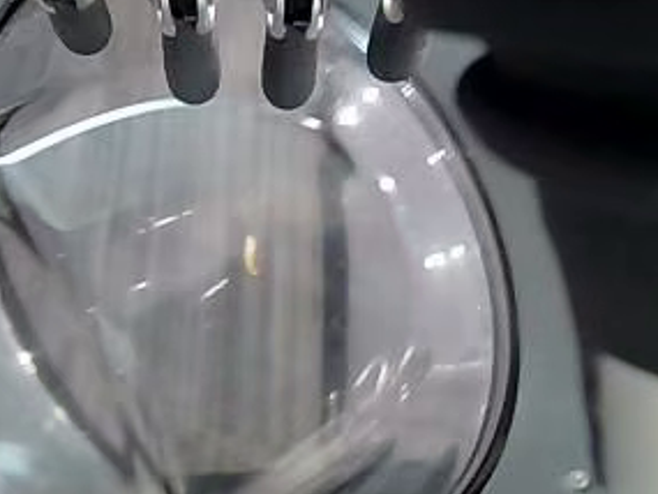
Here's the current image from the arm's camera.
<question>Is the spot at pixel column 504, row 56 nearer the camera than the spot at pixel column 5, row 282 is? Write 1 for yes and 0 for no.</question>
<answer>1</answer>
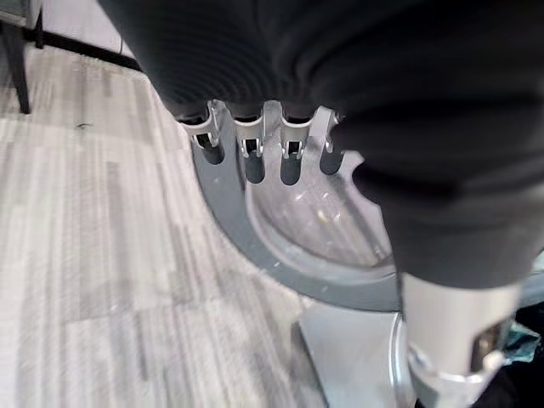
<question>Is the spot at pixel column 275, row 289 nearer the camera than the spot at pixel column 80, row 198 is? Write 1 for yes and 0 for no.</question>
<answer>0</answer>
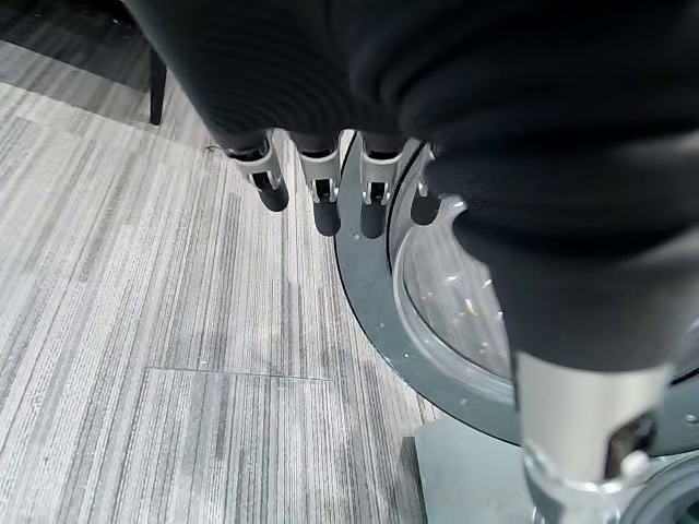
<question>Is the spot at pixel column 178, row 221 nearer the camera than the spot at pixel column 240, row 475 is? Write 1 for yes and 0 for no.</question>
<answer>0</answer>
